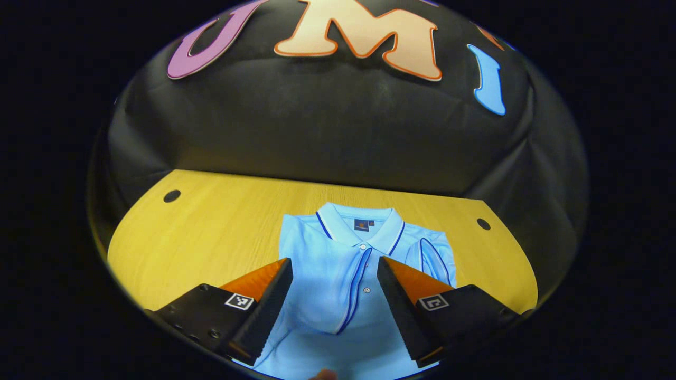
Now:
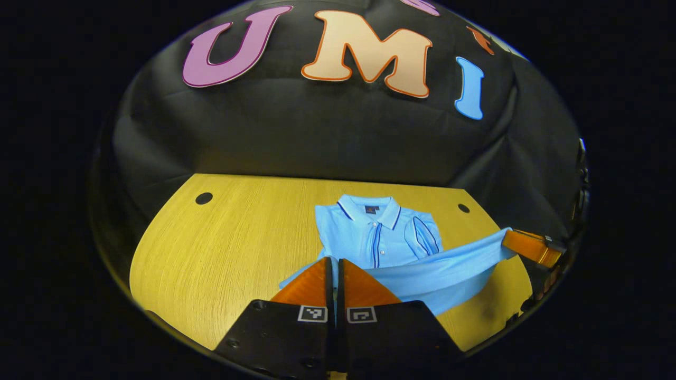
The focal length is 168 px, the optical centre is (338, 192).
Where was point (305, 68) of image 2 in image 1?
[279, 45]
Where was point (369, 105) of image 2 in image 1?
[364, 85]
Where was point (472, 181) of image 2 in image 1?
[491, 192]
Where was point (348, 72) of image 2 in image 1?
[333, 45]
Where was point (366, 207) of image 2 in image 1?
[357, 221]
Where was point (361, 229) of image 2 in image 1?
[342, 253]
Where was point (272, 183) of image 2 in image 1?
[245, 184]
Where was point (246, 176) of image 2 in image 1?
[222, 174]
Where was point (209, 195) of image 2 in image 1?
[177, 193]
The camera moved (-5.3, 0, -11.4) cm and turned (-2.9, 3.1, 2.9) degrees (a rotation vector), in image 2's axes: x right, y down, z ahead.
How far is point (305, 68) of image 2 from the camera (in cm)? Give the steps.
Match in image 1: (279, 45)
Lens distortion: too large to triangulate
Depth ≈ 27.7 cm
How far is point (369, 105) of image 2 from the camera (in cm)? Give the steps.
Match in image 1: (364, 85)
Lens distortion: too large to triangulate
Depth ≈ 36.0 cm
